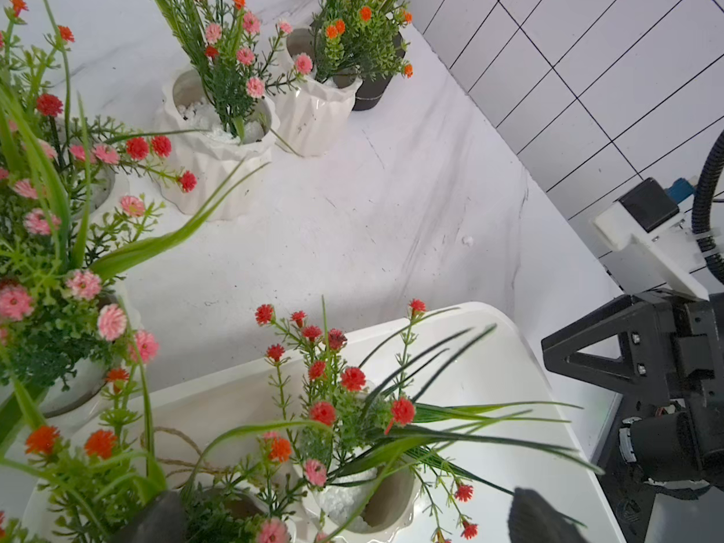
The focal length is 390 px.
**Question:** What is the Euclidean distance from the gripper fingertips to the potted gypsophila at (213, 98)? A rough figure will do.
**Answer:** 26cm.

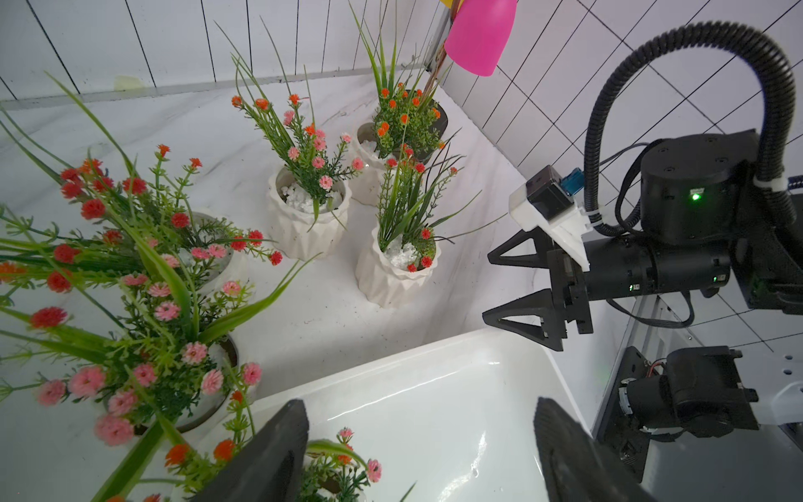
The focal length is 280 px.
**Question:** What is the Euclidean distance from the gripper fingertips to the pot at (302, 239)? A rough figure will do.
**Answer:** 25cm.

